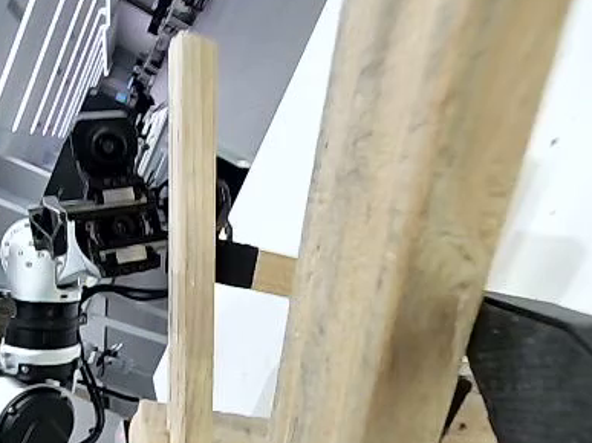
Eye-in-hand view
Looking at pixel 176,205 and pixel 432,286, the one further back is pixel 176,205.
